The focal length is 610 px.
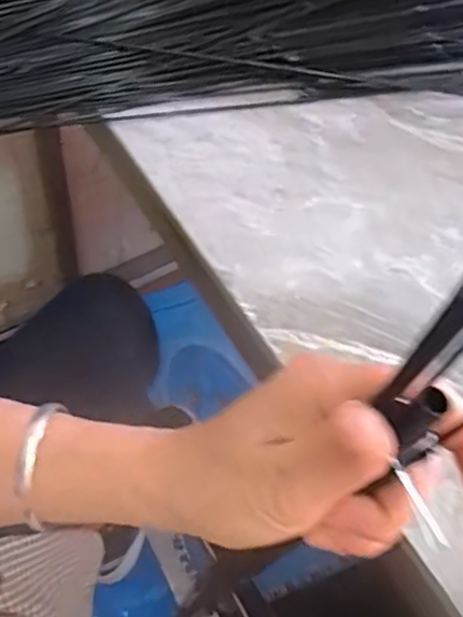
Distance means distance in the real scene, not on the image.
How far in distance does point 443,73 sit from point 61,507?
45.9 centimetres

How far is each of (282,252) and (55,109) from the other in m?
0.21

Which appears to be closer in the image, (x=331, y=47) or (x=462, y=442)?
(x=462, y=442)

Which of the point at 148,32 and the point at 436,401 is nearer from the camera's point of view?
the point at 436,401

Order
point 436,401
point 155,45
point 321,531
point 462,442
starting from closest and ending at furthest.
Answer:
point 436,401
point 462,442
point 321,531
point 155,45

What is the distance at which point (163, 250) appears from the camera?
3.705 feet

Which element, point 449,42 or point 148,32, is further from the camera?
point 449,42

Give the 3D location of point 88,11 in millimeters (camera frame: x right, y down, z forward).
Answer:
(-115, -240, 456)

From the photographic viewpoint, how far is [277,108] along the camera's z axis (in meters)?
0.48

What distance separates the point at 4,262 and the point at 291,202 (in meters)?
0.63

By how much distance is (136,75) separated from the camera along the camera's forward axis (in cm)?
45.9

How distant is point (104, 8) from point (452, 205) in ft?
1.02

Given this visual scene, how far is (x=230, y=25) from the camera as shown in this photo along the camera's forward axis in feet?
1.56

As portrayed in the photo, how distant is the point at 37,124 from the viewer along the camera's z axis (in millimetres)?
440

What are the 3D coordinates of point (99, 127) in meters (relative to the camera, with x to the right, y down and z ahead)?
(-0.101, -0.139, 0.442)

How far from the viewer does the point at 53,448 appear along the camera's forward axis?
0.879 ft

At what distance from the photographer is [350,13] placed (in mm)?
505

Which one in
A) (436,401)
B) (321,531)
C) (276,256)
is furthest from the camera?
(276,256)

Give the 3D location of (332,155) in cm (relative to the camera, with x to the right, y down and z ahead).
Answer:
(7.6, -12.0, 47.1)

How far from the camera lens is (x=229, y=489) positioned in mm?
230

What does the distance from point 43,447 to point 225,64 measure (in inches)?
13.44

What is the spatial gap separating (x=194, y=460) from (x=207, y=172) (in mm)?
253

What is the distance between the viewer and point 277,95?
0.48 meters
